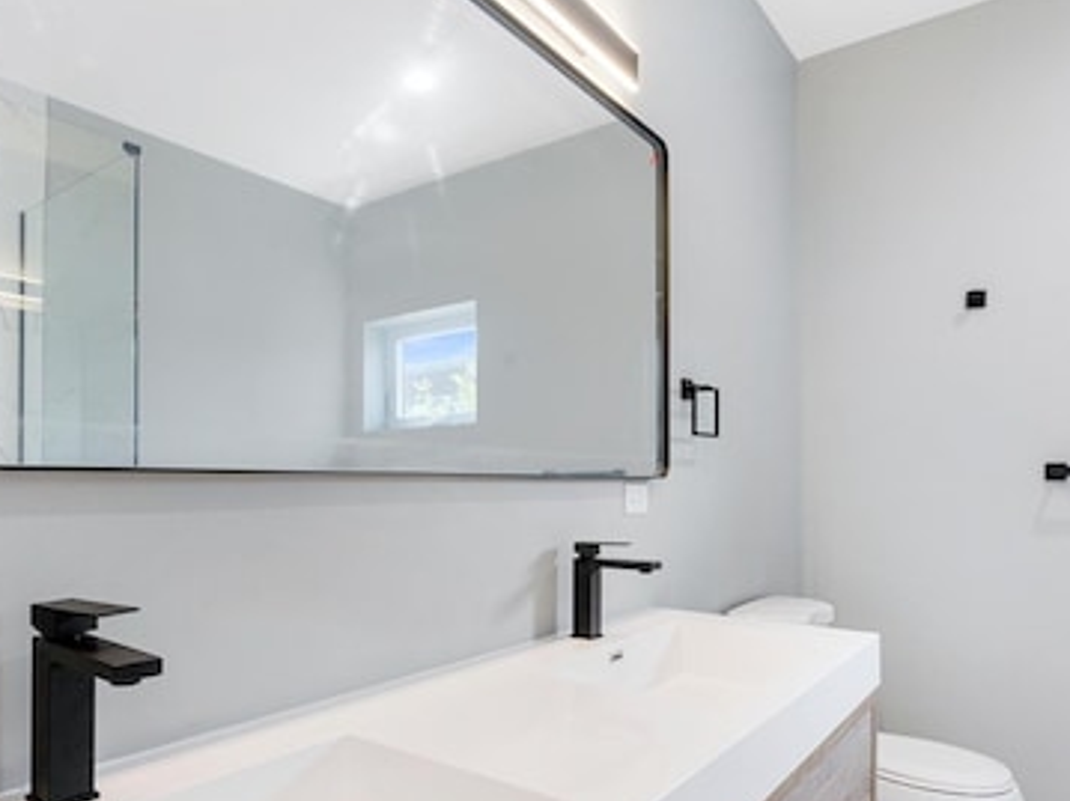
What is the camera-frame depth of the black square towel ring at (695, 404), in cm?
198.0
